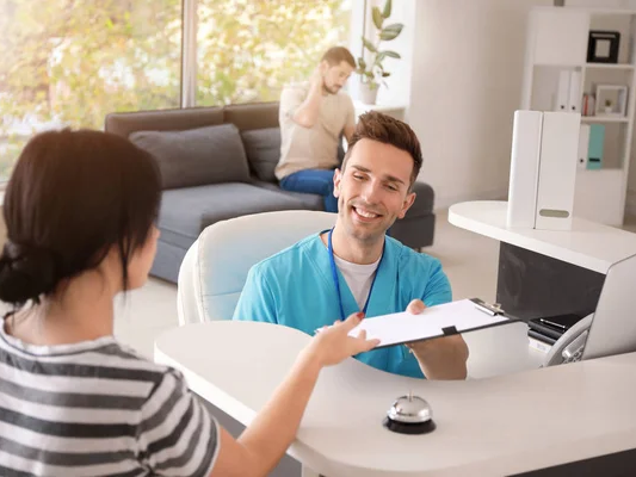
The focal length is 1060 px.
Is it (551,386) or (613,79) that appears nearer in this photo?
(551,386)

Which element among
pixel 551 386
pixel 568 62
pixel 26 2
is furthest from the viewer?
pixel 568 62

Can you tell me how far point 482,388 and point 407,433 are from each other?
257 millimetres

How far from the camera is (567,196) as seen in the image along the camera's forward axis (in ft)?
9.37

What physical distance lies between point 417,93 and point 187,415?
5802mm

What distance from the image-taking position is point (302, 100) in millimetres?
5836

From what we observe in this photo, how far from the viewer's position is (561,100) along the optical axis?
6.84 metres

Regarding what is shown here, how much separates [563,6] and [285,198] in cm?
288

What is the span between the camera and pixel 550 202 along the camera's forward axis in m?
2.85

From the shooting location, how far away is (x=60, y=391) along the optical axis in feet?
4.27

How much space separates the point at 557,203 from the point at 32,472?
1870 millimetres

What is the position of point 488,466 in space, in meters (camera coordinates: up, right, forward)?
(-0.33, 0.25, 1.52)

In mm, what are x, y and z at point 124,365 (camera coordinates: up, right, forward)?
(-158, -240, 1317)

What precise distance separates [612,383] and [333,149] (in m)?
4.12

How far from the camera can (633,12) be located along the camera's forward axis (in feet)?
22.6

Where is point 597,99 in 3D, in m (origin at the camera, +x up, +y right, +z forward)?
(0.92, 1.85, 7.02)

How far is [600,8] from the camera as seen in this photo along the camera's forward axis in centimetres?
692

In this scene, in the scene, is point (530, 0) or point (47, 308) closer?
point (47, 308)

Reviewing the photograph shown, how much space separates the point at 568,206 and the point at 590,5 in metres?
5.02

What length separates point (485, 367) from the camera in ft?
7.73

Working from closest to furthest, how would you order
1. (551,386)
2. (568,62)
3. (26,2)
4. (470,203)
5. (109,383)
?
(109,383), (551,386), (470,203), (26,2), (568,62)

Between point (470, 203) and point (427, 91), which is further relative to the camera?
point (427, 91)

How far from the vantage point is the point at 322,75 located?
5781 mm
